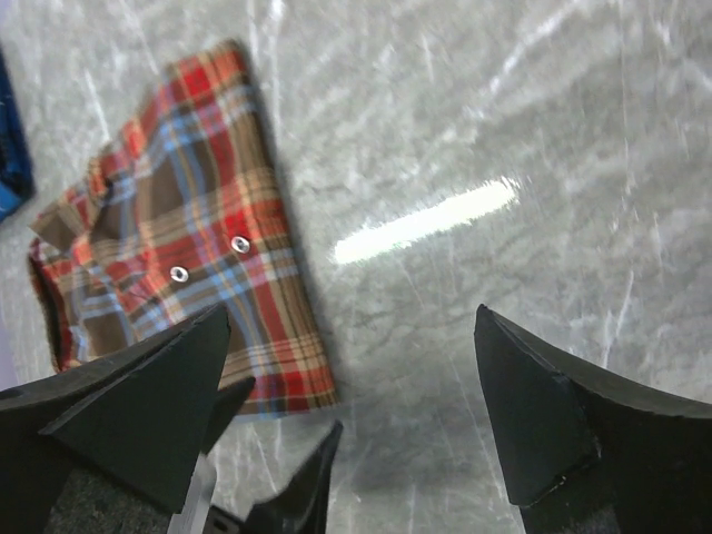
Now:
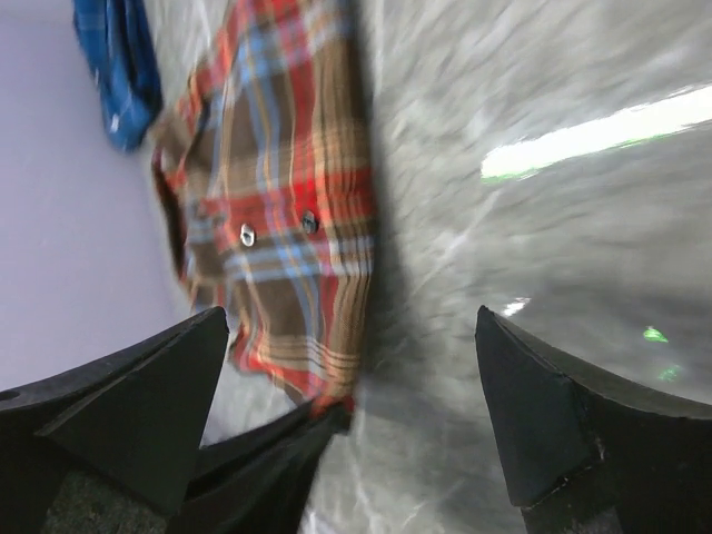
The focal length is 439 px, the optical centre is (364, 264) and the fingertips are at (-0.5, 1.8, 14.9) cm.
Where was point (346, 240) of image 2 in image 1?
[275, 251]
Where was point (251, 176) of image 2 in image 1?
[180, 223]
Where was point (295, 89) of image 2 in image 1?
[215, 151]
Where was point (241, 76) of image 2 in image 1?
[164, 147]
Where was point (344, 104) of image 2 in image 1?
[259, 157]
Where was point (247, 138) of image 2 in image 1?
[172, 195]
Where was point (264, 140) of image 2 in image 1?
[190, 193]
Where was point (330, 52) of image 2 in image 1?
[243, 123]
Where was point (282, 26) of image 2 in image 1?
[199, 108]
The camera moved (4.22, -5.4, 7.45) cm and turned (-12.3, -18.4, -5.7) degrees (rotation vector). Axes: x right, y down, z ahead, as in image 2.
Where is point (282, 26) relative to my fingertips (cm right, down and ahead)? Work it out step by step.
Same point in image 1: (199, 108)
Lens distortion: small
Without the rotation = (199, 108) rotated by (12.3, 18.4, 5.7) degrees = (360, -5)
Disparity in x = 360 − 282 = 78 px
Pixels from centre = 360 − 364 = -4 px
Depth = (focal length × move right − pixels from centre × move ahead) / disparity = (439 × 4.22 − (-4) × 7.45) / 78 = (1852.58 − (-29.8)) / 78 = 1882.38 / 78 = 24.1 cm
Right of the camera ≈ -4.6 cm
Down from the camera ≈ -13.2 cm
From the fingertips = (right, down, depth) − fingertips = (-4.6, -13.2, 24.1) − (-0.5, 1.8, 14.9) = (-4.1, -15.0, 9.2) cm
Between the fingers? no
